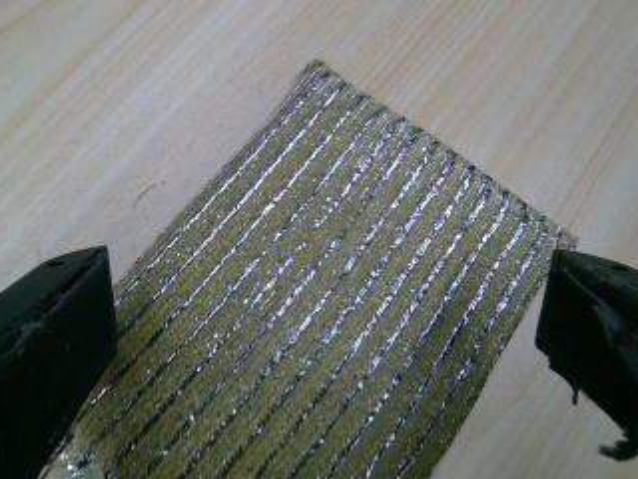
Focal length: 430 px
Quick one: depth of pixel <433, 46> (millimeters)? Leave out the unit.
154
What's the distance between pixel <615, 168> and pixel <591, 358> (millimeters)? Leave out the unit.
101
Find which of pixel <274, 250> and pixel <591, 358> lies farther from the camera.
pixel <274, 250>
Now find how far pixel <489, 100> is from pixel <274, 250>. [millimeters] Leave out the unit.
91
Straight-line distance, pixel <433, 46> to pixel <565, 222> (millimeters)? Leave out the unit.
74
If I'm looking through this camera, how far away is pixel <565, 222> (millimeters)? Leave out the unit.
144
